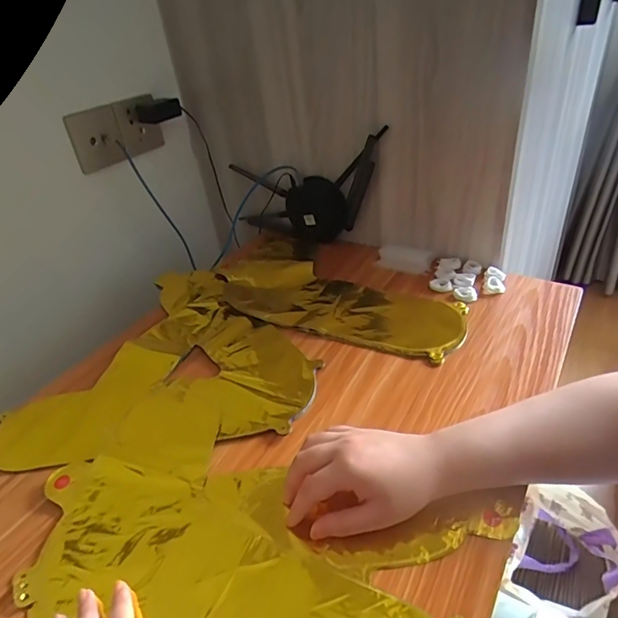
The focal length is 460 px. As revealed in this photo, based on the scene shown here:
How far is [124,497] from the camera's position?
445 mm

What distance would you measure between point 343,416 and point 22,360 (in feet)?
1.91

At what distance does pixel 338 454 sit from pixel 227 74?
649mm

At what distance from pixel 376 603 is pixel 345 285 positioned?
0.44 meters

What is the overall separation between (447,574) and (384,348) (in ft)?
0.90

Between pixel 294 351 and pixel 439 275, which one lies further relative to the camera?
pixel 439 275

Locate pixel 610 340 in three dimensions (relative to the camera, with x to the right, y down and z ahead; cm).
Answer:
(102.1, 10.7, 154.5)

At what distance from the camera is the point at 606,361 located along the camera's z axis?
5.039 ft

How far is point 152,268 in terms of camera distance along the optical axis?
831mm

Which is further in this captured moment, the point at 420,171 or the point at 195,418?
the point at 420,171

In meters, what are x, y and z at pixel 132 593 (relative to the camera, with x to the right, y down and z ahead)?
(-0.144, 0.232, 0.372)

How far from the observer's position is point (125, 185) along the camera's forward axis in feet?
2.52

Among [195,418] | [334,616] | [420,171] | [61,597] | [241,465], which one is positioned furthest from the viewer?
[420,171]

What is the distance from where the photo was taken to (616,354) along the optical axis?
1.55 m

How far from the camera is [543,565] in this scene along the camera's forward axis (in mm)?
882

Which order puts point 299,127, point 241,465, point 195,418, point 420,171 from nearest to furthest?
point 241,465 → point 195,418 → point 420,171 → point 299,127

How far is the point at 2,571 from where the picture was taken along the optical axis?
40.0 cm

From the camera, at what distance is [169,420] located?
0.51 m

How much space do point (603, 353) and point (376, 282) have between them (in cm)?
124.7

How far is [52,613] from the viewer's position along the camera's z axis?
369 mm

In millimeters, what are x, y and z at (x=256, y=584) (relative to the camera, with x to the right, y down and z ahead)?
(-42, 223, 368)

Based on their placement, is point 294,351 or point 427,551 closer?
point 427,551

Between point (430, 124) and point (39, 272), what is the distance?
667 mm
